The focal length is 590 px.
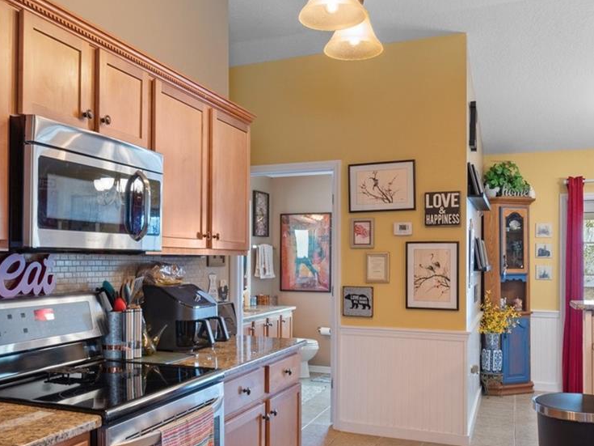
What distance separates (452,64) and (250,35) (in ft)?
4.79

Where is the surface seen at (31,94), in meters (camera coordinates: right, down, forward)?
(-0.87, -0.42, 1.88)

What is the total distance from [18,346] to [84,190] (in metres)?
0.62

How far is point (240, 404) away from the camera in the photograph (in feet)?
7.94

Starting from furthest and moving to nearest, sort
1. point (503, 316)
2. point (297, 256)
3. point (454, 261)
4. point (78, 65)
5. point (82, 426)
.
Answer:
point (297, 256) > point (503, 316) > point (454, 261) > point (78, 65) > point (82, 426)

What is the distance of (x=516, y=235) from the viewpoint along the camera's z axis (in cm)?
627

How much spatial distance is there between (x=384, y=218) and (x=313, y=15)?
2.49 metres

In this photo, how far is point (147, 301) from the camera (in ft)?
8.99

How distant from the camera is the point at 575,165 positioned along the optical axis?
667cm

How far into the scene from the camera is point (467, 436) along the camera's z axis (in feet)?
14.0

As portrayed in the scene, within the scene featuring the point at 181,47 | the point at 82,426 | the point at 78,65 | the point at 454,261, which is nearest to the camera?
the point at 82,426

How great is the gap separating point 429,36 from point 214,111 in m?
2.08

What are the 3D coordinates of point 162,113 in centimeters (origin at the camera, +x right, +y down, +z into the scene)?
(-62, -48, 265)

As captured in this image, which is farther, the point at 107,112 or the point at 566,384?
the point at 566,384

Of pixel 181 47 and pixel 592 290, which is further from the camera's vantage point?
pixel 592 290

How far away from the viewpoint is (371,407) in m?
4.51

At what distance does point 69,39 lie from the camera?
208 centimetres

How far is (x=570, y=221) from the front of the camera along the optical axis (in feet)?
21.3

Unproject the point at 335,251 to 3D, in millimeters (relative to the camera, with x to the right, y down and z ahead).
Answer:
(279, 234, 4655)

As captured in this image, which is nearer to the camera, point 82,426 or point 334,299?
point 82,426

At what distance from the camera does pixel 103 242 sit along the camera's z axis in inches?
82.5

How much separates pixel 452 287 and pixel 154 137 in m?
2.61

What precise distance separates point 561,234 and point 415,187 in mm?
2837
